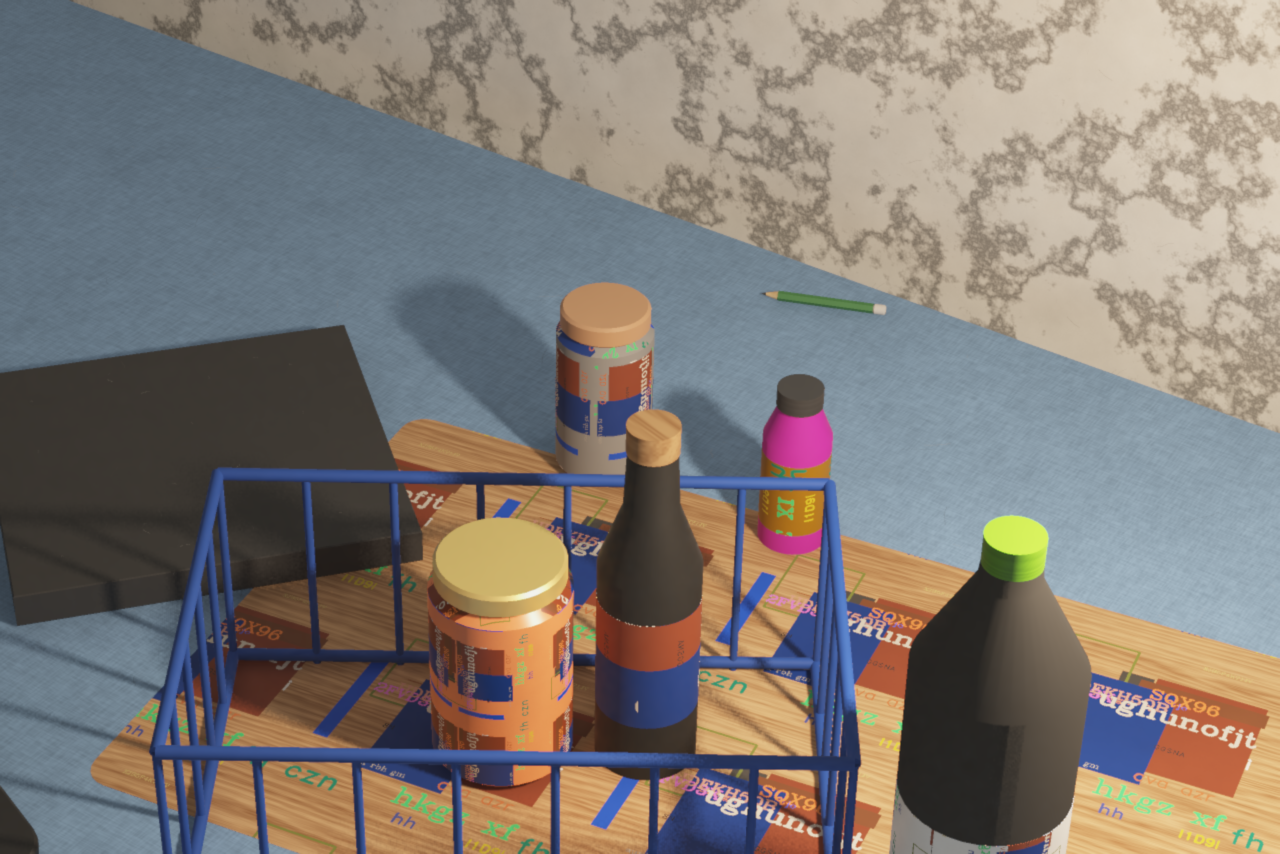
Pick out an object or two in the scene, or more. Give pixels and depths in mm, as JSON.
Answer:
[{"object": "pencil", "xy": [827, 302], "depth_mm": 2002}, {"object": "jar", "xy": [601, 375], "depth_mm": 1762}]

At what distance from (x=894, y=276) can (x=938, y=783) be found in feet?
2.729

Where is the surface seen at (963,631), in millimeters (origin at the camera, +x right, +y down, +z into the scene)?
(152, 96, 1283)

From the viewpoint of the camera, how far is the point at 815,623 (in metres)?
1.646

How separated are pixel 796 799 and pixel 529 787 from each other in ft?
0.506

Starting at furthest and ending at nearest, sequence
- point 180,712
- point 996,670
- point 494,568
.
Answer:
point 180,712 → point 494,568 → point 996,670

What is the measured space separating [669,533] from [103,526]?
0.428 m

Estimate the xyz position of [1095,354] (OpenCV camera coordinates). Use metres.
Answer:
(0.337, -0.054, 2.019)

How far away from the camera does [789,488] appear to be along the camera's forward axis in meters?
1.585

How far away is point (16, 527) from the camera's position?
1.731m

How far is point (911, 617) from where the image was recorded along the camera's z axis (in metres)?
1.712

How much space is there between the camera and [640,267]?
6.716ft

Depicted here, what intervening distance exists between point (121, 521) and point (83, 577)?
0.060m

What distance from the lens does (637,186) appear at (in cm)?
219.9

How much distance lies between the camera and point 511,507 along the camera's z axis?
1.798 metres

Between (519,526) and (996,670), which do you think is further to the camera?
(519,526)

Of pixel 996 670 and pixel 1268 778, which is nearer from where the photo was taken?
pixel 996 670

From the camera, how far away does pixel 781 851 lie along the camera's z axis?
5.046ft
